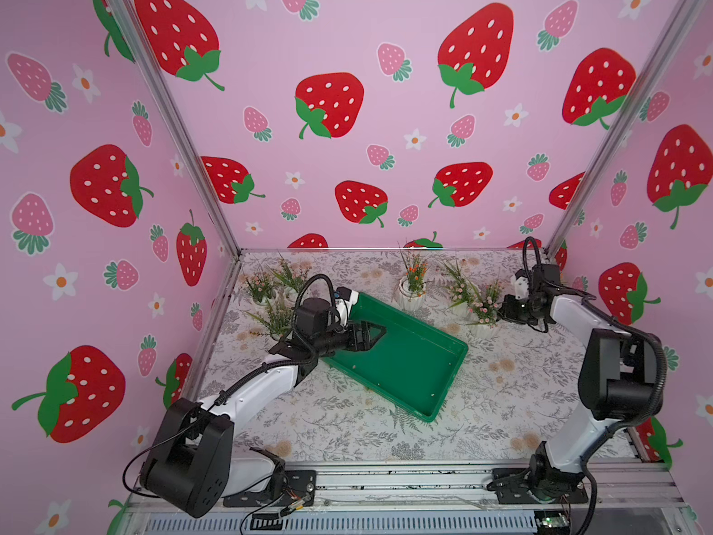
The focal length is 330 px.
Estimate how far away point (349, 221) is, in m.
1.178
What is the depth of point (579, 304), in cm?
63.9
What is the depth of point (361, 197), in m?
1.101
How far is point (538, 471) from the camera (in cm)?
67.7
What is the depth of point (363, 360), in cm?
90.5
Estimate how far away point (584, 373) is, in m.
0.535
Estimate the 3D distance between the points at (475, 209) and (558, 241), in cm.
36.0
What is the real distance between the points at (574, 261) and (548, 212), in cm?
19.7
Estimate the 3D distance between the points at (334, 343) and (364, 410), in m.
0.253
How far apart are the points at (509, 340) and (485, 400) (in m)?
0.211
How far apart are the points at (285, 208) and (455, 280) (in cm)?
61.8
